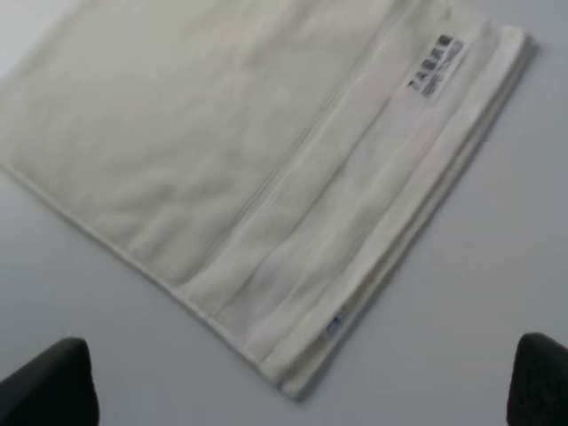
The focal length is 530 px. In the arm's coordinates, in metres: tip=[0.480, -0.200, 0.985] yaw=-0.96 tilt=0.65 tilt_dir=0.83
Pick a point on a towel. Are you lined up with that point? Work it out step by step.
Towel: pixel (248, 151)
Where the gripper would land if lowered vertically: (349, 350)
Error right in the picture ≈ -0.075 m
Error up in the picture ≈ 0.155 m
Picture right, in the arm's axes = (cos(yaw), sin(yaw)) = (cos(-0.96), sin(-0.96)) = (0.574, -0.819)
Picture up, in the arm's axes = (-sin(yaw), cos(yaw)) = (0.819, 0.574)
Move = error right × picture right + error up × picture up = -0.075 × (0.574, -0.819) + 0.155 × (0.819, 0.574) = (0.084, 0.150) m
Target = tip + move = (0.480, -0.200) + (0.084, 0.150) = (0.564, -0.050) m
Length of the move = √(0.084² + 0.150²) = 0.172 m
Lined up (within 0.02 m)? 0.172 ≥ 0.02, so no
